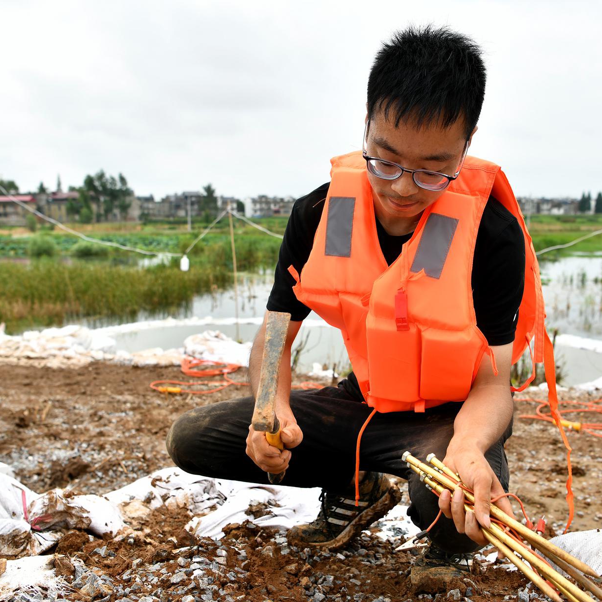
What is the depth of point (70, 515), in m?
2.307
